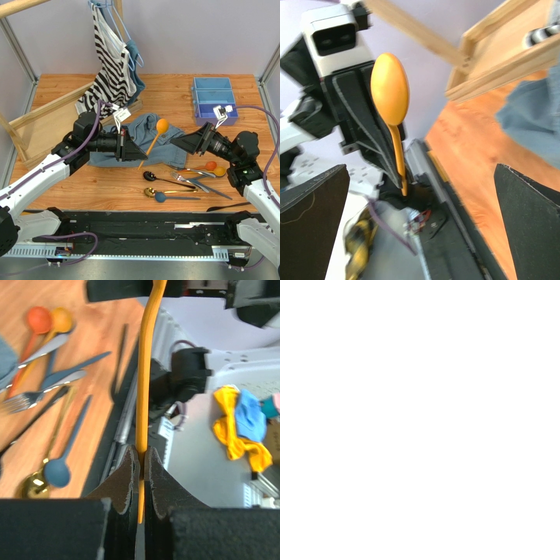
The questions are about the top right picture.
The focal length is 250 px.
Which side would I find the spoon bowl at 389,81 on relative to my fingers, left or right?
left
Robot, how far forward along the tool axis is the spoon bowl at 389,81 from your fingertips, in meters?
0.034
